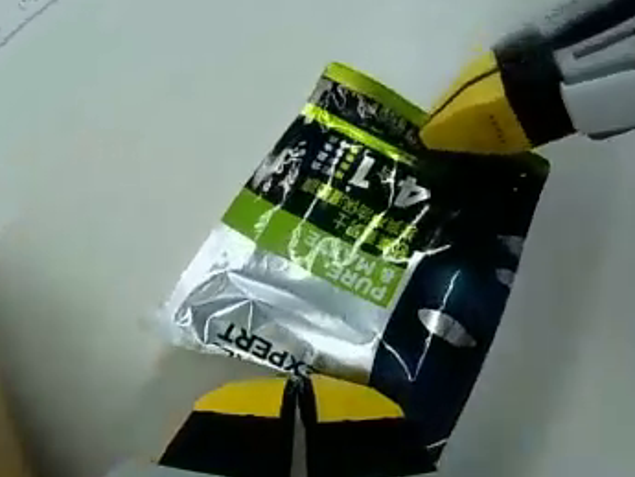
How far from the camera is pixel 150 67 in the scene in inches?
7.84

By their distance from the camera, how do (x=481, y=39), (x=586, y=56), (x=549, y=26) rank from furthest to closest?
(x=481, y=39) → (x=549, y=26) → (x=586, y=56)

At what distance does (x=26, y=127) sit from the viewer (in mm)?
179

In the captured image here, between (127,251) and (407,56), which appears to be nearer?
(127,251)

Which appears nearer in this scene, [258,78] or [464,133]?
[464,133]

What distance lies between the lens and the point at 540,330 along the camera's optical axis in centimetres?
16.6

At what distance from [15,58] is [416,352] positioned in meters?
0.32

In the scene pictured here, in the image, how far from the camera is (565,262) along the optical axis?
18.0 centimetres

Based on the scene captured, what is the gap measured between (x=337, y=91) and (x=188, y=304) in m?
0.12

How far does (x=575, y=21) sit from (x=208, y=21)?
0.21 metres

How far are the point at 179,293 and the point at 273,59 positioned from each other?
0.464 ft

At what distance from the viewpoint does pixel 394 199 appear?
0.16m

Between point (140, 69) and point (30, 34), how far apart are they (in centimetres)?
12.7

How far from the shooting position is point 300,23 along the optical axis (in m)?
0.22

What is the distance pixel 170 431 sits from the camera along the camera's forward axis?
13.9cm

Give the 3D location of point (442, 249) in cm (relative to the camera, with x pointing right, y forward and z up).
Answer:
(5.3, 15.8, -0.5)

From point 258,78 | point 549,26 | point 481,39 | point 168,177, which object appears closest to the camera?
point 549,26

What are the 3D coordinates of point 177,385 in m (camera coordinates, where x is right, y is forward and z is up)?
(-0.057, 0.146, -0.062)

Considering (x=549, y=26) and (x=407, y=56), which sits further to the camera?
(x=407, y=56)

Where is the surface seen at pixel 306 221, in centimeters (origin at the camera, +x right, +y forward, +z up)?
(-0.4, 15.8, 0.7)

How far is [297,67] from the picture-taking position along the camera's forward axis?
0.21 m

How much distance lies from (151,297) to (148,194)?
0.05m

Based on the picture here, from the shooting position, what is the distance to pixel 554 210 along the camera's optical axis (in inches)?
7.47
